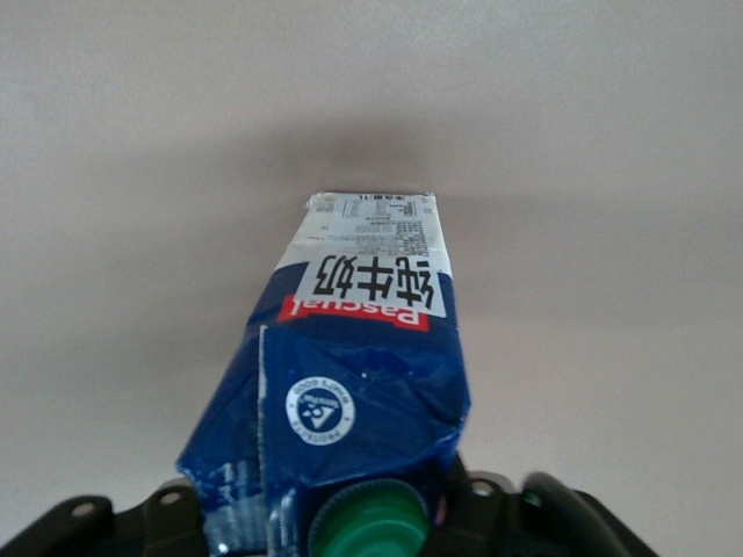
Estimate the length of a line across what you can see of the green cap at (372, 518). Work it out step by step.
True size ≈ 2.7 cm
Endpoints: (316, 518), (426, 518)
Size in pixels = 426 - 316 = 110 px
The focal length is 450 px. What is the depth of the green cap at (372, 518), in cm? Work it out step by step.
Depth = focal length × true size / size in pixels = 450 × 2.7 / 110 = 11.0 cm
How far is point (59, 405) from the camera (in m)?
0.365
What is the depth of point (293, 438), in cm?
10.5
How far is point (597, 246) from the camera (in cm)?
28.2
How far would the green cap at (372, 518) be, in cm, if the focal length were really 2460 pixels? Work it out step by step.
Depth = focal length × true size / size in pixels = 2460 × 2.7 / 110 = 60.4 cm
